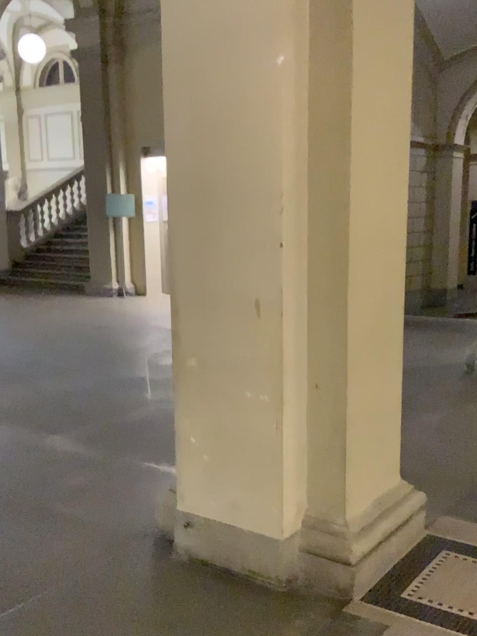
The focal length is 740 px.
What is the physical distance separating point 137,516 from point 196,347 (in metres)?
1.13

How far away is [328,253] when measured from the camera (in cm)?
290

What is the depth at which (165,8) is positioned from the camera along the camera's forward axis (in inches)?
114

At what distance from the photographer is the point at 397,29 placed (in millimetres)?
2944

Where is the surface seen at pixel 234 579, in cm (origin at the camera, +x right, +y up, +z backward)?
(-2, -108, -303)

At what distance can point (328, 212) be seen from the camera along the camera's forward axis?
9.42 ft

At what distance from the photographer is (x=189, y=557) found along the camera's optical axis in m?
3.22

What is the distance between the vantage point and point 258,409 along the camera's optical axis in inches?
114

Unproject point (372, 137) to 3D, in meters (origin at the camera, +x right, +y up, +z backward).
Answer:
(0.53, 0.71, -2.93)

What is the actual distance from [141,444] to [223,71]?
2.73 metres

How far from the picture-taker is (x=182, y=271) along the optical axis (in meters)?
3.05

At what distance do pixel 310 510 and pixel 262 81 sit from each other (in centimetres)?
170

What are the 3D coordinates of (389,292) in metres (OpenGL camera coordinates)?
(0.63, 0.11, -3.08)

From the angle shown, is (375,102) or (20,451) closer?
(375,102)

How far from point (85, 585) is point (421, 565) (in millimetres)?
1405

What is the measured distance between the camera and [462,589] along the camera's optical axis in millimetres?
2883

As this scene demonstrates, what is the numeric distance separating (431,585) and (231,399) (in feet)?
3.61

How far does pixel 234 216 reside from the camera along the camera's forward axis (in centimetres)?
287

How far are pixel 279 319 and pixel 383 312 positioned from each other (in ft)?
1.68
